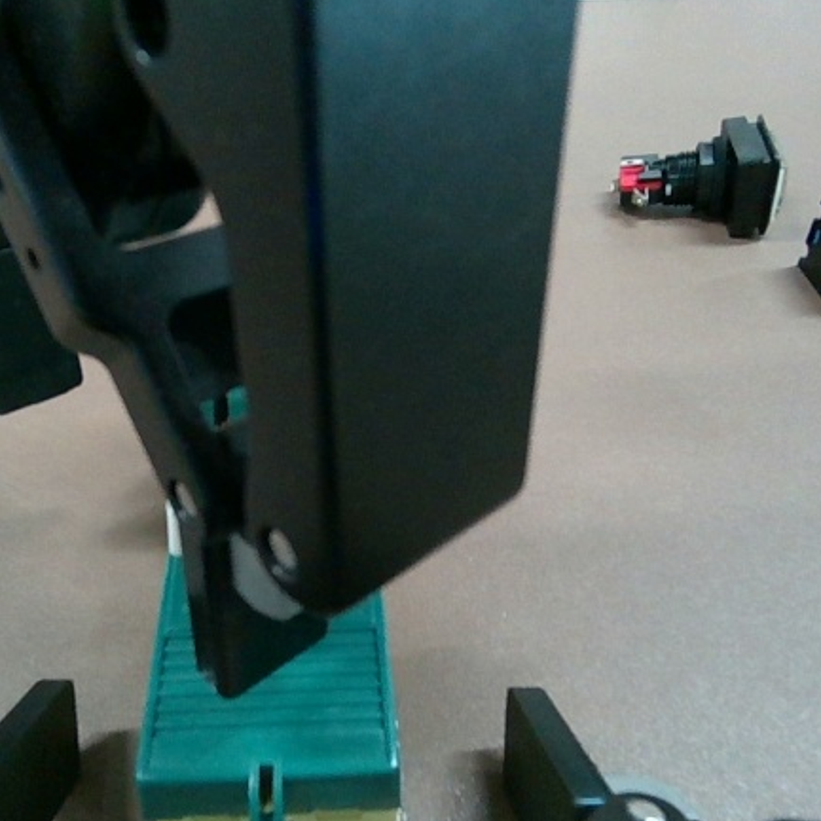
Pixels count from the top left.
**Question:** What is the switch near x=272, y=713's position relative to the fingertips, in the tool frame, in centimetres? Format: JSON Positive means left and down and forward.
**Answer:** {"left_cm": 0.1, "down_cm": -2.1, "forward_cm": -3.9}

